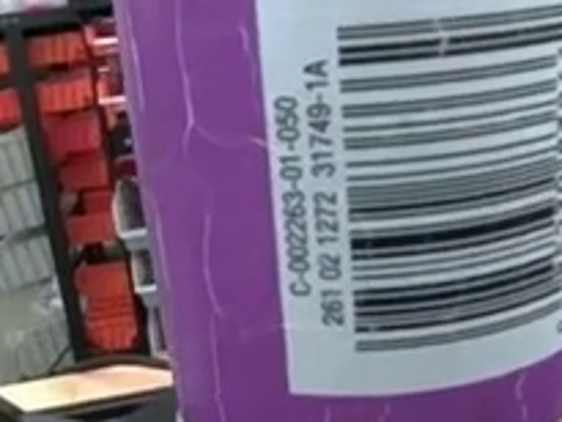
### how far away is the purple-labelled spice jar at <355, 187> from the camera in this shot
(in mm) A rough figure will do. Don't use digits.
seventy-one millimetres

### the camera and point <100, 89> less than 1000 millimetres apart?
no

### From where this photo was taken, how far away is point <492, 409> in mm? A rough figure will do. Don't use digits.
seventy-seven millimetres

### how far is point <481, 179> from point <121, 412> in real life
(in mm) A rough figure will do. Don't use digits.
five hundred forty-one millimetres

### Along the viewing direction, how far away is point <185, 395> in mm? A rough figure will do. Don't use digits.
eighty-seven millimetres

### How far from the camera would you say point <121, 412> is in mm? A rough figure will do. Don't use digits.
five hundred eighty-two millimetres

### What depth would a depth sensor at the camera report for point <283, 261> in mm? A rough figure will do. Don't use digits.
seventy-four millimetres

